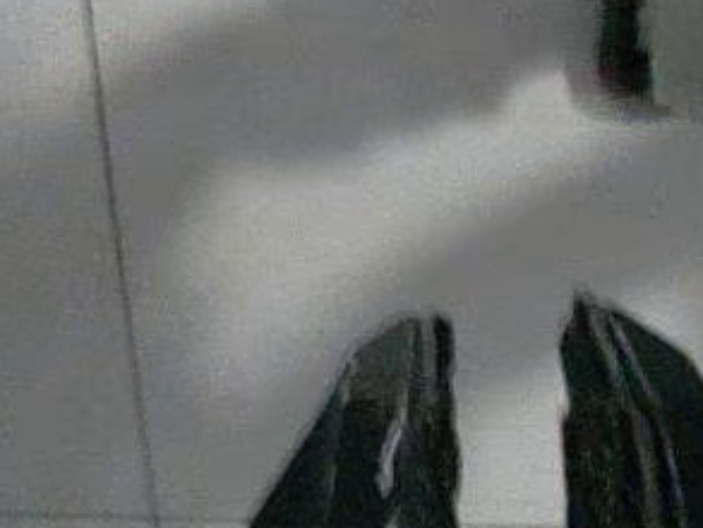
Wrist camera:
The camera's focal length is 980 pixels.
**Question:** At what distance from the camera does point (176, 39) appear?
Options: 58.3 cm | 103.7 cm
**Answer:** 58.3 cm

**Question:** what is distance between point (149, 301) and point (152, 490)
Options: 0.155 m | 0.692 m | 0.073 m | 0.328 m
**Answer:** 0.155 m

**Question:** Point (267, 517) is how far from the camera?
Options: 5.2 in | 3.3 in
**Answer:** 3.3 in

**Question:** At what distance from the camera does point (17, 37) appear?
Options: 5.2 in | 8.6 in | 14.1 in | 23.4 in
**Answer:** 23.4 in

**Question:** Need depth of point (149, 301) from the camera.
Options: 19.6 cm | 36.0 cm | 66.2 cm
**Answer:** 66.2 cm

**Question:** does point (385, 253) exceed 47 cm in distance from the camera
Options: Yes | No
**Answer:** Yes

